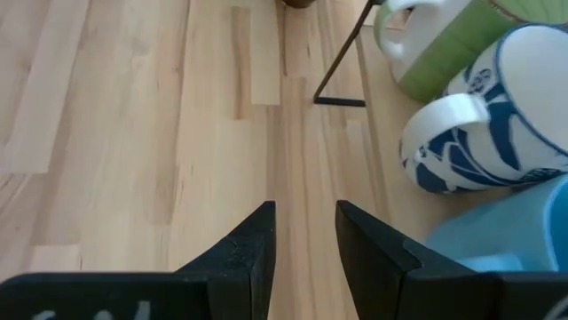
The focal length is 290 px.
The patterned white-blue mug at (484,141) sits 0.115 m from the gripper's fingertips.
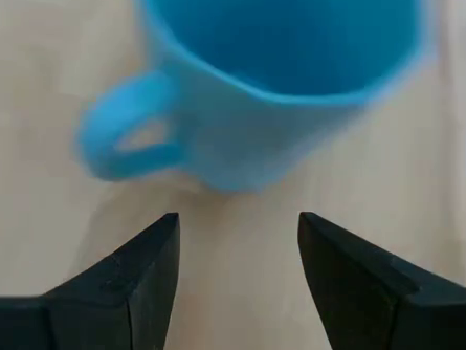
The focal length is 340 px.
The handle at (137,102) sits 0.050 m from the gripper's fingertips.
